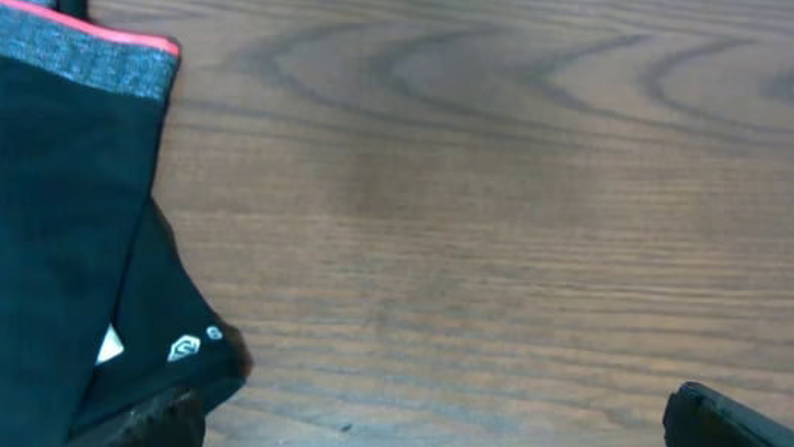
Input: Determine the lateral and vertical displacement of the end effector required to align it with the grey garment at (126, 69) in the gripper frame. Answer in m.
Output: The gripper should go 0.207m left and 0.029m up.
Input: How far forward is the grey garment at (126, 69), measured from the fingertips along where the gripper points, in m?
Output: Looks like 0.270m.
